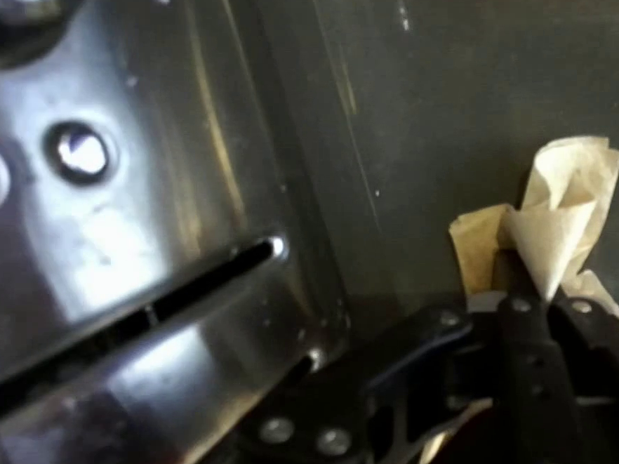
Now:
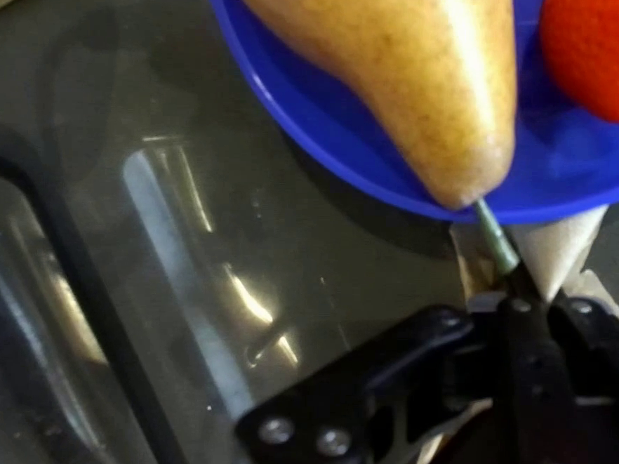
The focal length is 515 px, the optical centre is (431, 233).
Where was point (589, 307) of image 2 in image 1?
on the gripper
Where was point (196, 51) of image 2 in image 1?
out of view
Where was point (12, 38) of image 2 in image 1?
out of view
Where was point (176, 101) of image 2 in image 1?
out of view
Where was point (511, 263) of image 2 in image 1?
moved
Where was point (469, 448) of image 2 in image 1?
on the gripper
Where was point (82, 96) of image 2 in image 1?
out of view
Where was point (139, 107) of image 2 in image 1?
out of view
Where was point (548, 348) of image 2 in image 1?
on the gripper
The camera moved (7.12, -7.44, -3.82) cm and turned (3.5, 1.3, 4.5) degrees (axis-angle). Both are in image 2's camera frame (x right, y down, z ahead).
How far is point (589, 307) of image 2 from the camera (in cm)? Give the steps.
In image 1: it moves with the camera, so can't triangulate
Depth: about 12.7 cm
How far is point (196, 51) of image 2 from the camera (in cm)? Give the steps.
In image 1: out of view, so can't triangulate
Depth: about 18.0 cm
